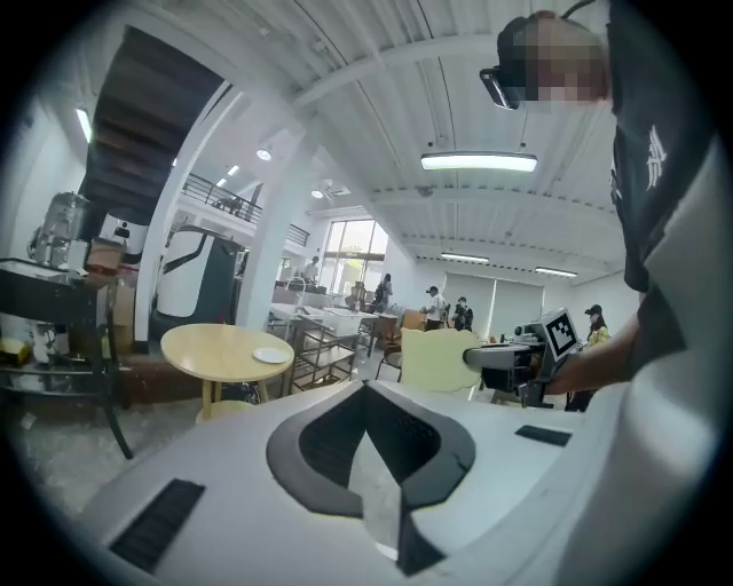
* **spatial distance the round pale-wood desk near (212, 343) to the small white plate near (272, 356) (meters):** 0.27
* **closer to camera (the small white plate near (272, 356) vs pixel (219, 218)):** small white plate near (272, 356)
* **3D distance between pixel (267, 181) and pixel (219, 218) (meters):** 2.59
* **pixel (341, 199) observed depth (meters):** 6.20
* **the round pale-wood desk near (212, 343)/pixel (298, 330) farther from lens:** pixel (298, 330)
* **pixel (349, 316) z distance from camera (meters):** 1.57
